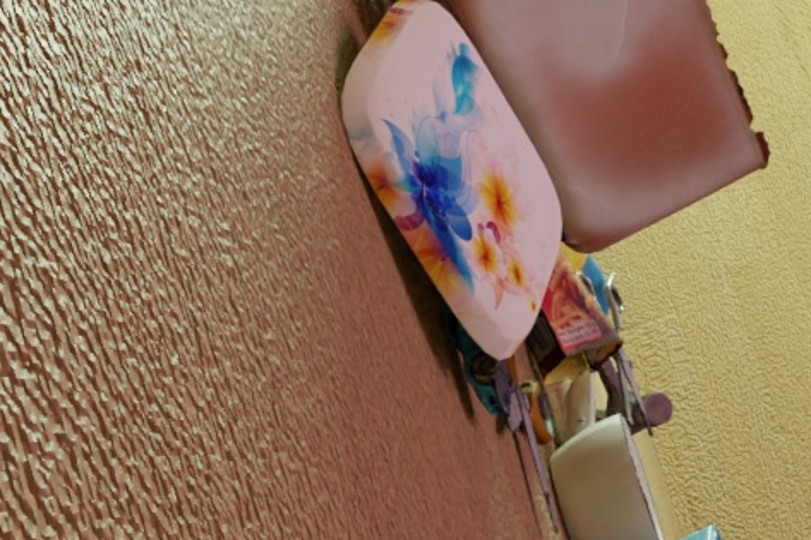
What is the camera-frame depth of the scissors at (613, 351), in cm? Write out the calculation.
Opposite edges: (585, 263), (657, 426)
Real size across the view ≈ 14.5 cm
Apparent size = √((657 - 585)² + (426 - 263)²) = 178 px
Focal length ≈ 1570 px
Depth = focal length · real size / apparent size = 1570 · 14.5 / 178 = 127.9 cm
